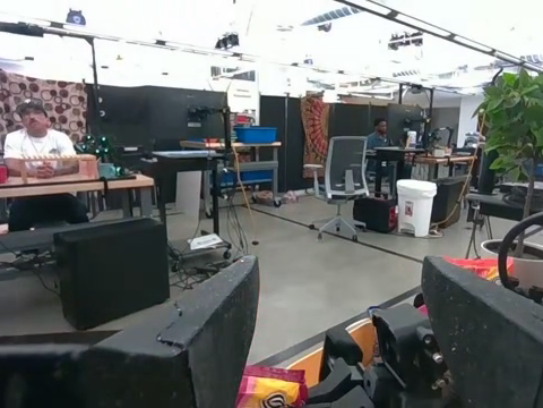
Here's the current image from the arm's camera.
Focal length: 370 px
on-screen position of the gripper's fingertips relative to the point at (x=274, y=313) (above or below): above
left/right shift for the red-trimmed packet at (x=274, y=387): left 35 mm
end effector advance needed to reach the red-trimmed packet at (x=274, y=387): 108 mm
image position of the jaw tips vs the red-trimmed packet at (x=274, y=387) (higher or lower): higher
